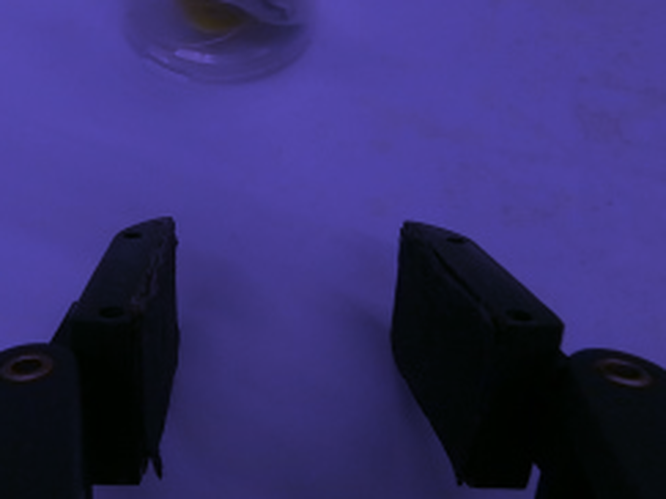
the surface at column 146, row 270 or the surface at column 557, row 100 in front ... The surface at column 146, row 270.
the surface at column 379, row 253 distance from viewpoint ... 12.2 cm.
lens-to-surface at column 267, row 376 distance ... 10.5 cm.
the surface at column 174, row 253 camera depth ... 9.5 cm.
